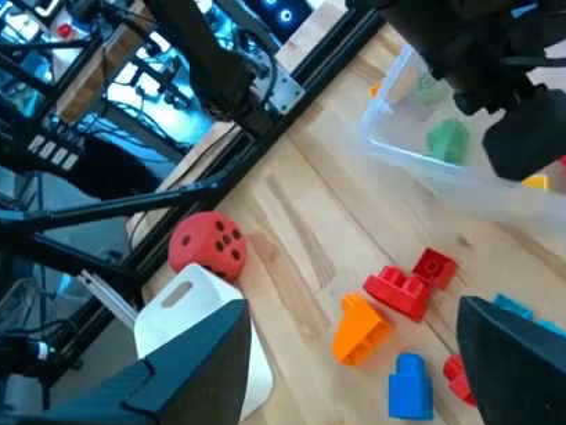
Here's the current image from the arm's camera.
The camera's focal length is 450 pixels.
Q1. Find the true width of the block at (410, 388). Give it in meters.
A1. 0.038 m

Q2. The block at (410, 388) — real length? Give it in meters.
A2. 0.059 m

